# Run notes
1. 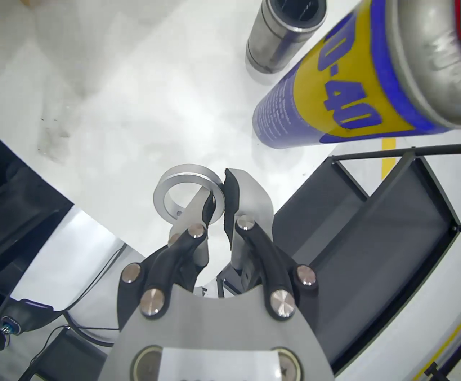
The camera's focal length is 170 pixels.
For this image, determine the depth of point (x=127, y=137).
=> 19.3 centimeters
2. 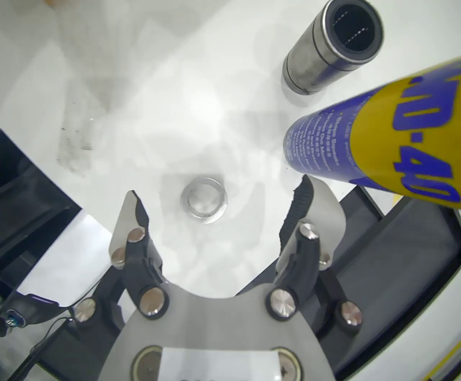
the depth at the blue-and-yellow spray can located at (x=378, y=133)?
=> 7.8 centimeters
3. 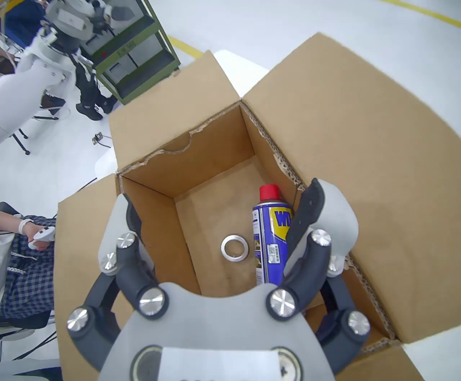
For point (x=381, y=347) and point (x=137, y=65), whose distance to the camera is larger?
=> Point (x=137, y=65)
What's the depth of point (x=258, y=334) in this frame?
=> 5.1 centimeters
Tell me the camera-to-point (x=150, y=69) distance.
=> 148.7 centimeters
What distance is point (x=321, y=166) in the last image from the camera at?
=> 17.3 centimeters
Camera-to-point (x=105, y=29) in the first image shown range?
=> 17.2 centimeters
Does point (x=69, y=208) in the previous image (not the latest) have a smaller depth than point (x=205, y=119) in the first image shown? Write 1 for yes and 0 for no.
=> 0
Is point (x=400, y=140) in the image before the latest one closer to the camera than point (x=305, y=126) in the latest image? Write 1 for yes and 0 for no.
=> 1
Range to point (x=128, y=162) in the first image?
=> 19.7 centimeters
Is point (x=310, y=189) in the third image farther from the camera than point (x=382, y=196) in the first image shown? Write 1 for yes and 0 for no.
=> 0
